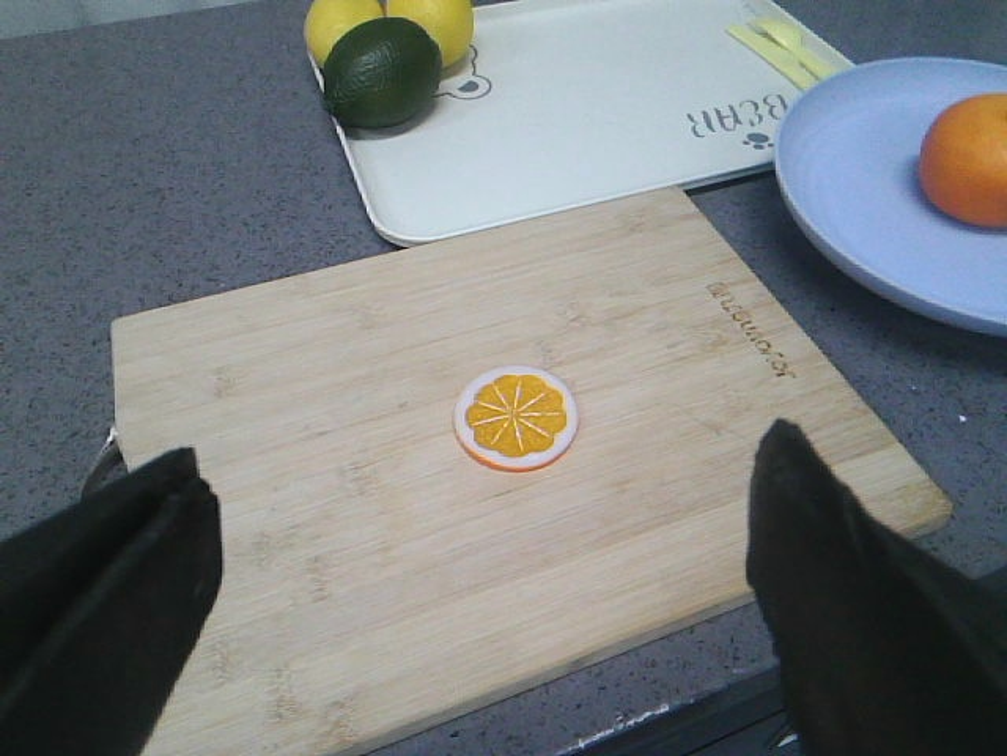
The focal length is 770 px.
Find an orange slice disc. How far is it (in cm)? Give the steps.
Position in the image: (515, 413)
Edge pixels: (453, 418), (578, 418)
Span in the image = 578 − 453 = 125 px
Real span ≈ 5.7 cm
Distance = focal length × real span / span in the image = 770 × 5.7 / 125 = 35.1 cm
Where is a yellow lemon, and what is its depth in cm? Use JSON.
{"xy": [452, 30], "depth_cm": 54.6}
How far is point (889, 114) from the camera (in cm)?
49.0
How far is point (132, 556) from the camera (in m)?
0.08
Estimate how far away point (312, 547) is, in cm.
31.2
